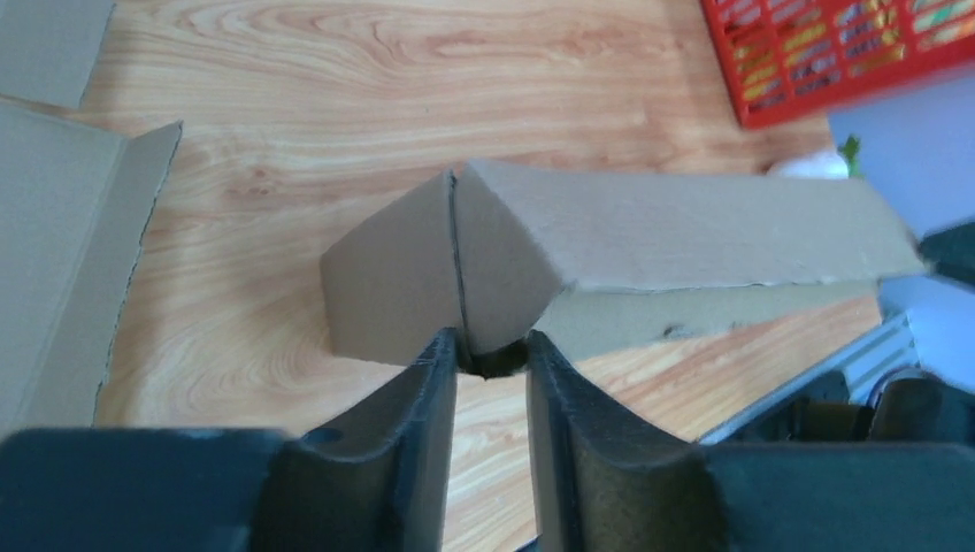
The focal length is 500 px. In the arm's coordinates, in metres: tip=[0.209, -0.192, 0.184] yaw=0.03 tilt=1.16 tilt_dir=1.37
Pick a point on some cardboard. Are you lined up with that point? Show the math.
Cardboard: at (621, 261)
Spot straight below the gripper: (491, 338)
Error right in the picture ~ 0.032 m
Error up in the picture ~ 0.023 m
Picture right, in the arm's axes = (cos(yaw), sin(yaw)) = (cos(0.03), sin(0.03)) = (1.000, 0.030)
Picture up, in the arm's axes = (-sin(yaw), cos(yaw)) = (-0.030, 1.000)
Move = error right * picture right + error up * picture up = 0.032 * (1.000, 0.030) + 0.023 * (-0.030, 1.000) = (0.031, 0.024) m
Goal = tip + move = (0.209, -0.192) + (0.031, 0.024) = (0.240, -0.168) m
Distance to move = sqrt(0.031**2 + 0.024**2) = 0.039 m
Lined up (within 0.02 m)? 0.039 >= 0.02, so no
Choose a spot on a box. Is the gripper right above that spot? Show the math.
Box: at (83, 173)
Spot straight below the gripper: (491, 338)
Error right in the picture ~ -0.141 m
Error up in the picture ~ 0.086 m
Picture right, in the arm's axes = (cos(yaw), sin(yaw)) = (cos(0.03), sin(0.03)) = (1.000, 0.030)
Picture up, in the arm's axes = (-sin(yaw), cos(yaw)) = (-0.030, 1.000)
Move = error right * picture right + error up * picture up = -0.141 * (1.000, 0.030) + 0.086 * (-0.030, 1.000) = (-0.144, 0.082) m
Goal = tip + move = (0.209, -0.192) + (-0.144, 0.082) = (0.065, -0.110) m
Distance to move = sqrt((-0.144)**2 + 0.082**2) = 0.166 m
Lined up (within 0.02 m)? 0.166 >= 0.02, so no
